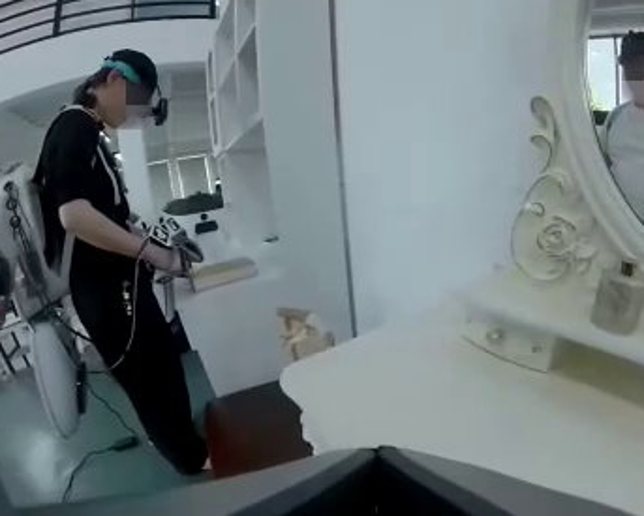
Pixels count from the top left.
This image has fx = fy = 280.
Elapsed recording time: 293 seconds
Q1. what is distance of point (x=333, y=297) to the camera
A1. About 116.1 cm.

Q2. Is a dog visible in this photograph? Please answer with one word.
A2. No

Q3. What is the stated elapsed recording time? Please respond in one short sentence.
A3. The stated elapsed recording time is 293 seconds.

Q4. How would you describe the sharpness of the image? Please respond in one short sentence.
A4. The image is somewhat soft and lacks fine detail.

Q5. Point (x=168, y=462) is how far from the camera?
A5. 113.0 cm from the camera.

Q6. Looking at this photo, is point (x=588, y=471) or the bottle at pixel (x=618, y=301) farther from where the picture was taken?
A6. My answer is the bottle at pixel (x=618, y=301).

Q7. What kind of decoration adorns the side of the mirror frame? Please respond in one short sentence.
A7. The side of the mirror frame is adorned with ornate carved scrollwork.

